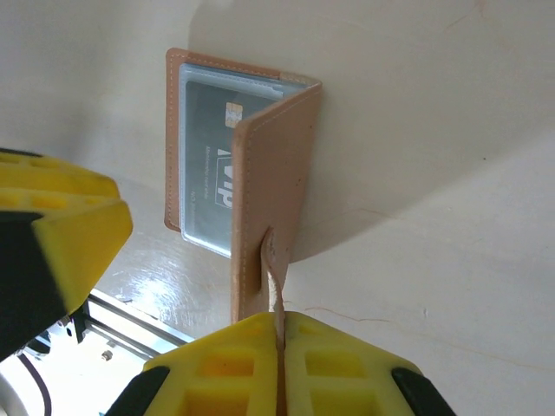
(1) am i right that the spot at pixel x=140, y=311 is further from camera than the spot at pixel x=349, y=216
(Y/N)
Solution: Y
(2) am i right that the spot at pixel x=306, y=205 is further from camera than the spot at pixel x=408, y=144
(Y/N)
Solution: Y
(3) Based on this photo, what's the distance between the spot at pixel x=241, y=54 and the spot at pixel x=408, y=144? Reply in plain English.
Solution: Best guess: 8.5 centimetres.
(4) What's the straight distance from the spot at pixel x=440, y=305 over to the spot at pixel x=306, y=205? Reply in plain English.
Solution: I'd say 8.2 centimetres.
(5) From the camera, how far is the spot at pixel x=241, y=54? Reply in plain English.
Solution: The spot at pixel x=241, y=54 sits about 15.7 centimetres away.
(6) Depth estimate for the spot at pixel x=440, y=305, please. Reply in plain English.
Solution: The spot at pixel x=440, y=305 sits about 16.6 centimetres away.
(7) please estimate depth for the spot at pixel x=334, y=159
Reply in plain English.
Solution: Roughly 15.9 centimetres.
